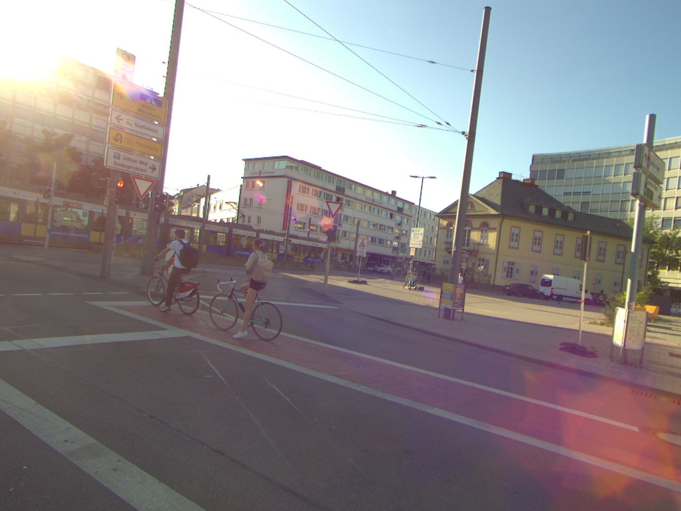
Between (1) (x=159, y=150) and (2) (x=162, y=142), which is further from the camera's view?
(2) (x=162, y=142)

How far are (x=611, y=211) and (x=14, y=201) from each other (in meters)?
84.9

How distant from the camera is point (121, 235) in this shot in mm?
30633

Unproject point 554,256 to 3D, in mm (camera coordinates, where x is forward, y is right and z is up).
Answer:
(52387, 27319, -206)

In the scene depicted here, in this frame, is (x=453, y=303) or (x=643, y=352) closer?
(x=643, y=352)

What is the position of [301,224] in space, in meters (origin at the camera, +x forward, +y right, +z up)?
(69.87, -6.24, 4.84)

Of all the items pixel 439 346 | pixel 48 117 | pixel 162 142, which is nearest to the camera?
pixel 439 346

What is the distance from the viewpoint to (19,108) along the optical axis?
4632 cm

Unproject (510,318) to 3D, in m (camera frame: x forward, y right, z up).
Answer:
(17.88, 7.41, -2.64)

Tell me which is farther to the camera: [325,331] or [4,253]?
[4,253]

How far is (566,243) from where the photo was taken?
2080 inches

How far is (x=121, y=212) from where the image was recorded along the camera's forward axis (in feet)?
99.7

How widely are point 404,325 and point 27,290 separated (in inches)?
367

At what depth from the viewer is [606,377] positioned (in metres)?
8.15

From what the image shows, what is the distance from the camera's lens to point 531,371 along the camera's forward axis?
317 inches

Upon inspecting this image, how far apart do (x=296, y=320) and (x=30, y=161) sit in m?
43.7

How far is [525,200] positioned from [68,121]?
5551 centimetres

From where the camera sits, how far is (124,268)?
1893 cm

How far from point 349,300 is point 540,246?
41828 mm

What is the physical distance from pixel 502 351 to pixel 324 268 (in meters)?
34.0

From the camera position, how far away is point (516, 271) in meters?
50.7

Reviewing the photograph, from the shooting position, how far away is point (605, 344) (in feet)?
41.0

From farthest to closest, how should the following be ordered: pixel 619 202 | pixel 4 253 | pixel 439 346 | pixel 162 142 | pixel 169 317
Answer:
pixel 619 202 > pixel 4 253 > pixel 162 142 > pixel 439 346 > pixel 169 317
